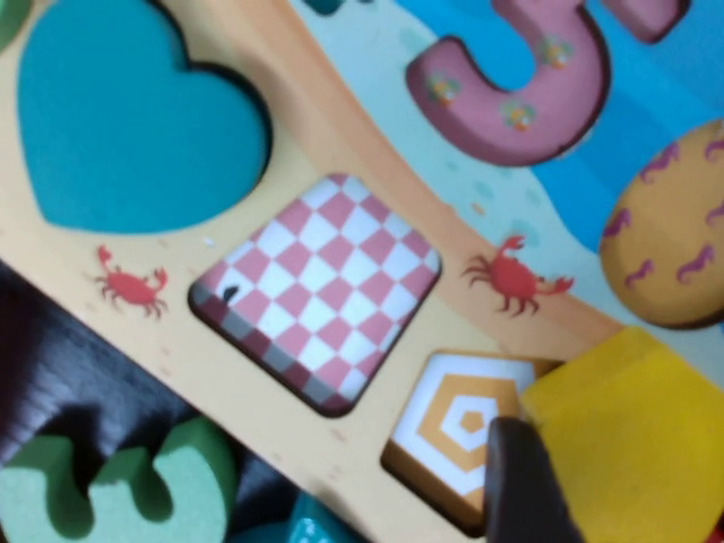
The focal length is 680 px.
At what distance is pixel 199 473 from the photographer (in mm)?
106

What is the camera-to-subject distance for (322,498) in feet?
0.367

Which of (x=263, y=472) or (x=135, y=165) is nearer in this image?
(x=135, y=165)

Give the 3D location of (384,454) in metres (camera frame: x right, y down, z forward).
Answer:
(0.005, 0.028, 0.112)

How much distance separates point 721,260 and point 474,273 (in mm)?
37

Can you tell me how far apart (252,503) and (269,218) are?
0.053m

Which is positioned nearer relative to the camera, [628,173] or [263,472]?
[628,173]

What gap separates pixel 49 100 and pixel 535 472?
0.080 m

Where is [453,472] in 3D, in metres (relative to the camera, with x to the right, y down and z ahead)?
(0.016, 0.031, 0.112)

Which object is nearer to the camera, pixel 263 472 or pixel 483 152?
pixel 483 152

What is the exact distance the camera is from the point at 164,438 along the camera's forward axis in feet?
0.379

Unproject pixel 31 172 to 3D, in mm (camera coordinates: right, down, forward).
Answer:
(-42, -14, 89)

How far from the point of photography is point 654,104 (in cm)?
9.4

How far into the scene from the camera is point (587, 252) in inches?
3.89

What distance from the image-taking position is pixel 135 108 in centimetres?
8.7

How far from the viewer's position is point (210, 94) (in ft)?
0.286

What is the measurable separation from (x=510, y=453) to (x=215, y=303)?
0.049 metres

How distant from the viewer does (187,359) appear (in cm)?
10.4

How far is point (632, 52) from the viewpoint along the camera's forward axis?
0.092 m

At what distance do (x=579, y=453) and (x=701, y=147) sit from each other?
0.047 m

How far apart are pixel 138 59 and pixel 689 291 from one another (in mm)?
84
